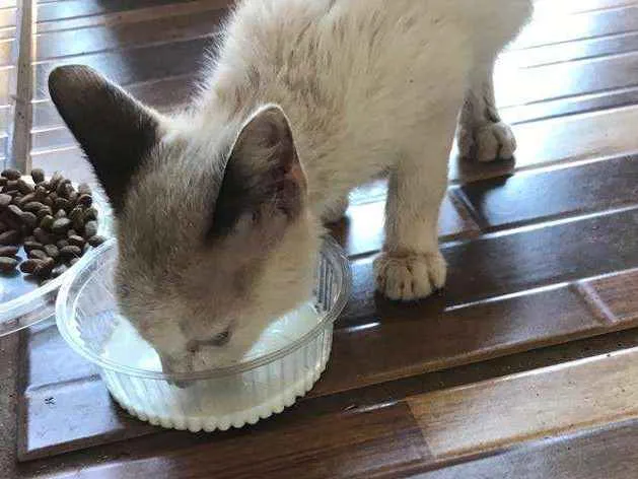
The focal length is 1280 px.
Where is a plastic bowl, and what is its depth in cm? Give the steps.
Location: (200, 386)
Endpoints: (68, 343), (326, 363)
Span in pixels = √((326 - 68)² + (363 - 343)²) = 259 px
Actual span ≈ 10.5 cm
Distance from the camera = focal length · actual span / span in pixels = 1280 · 10.5 / 259 = 51.9 cm
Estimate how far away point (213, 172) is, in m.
0.457
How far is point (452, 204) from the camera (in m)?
0.640
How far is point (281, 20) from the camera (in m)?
0.532
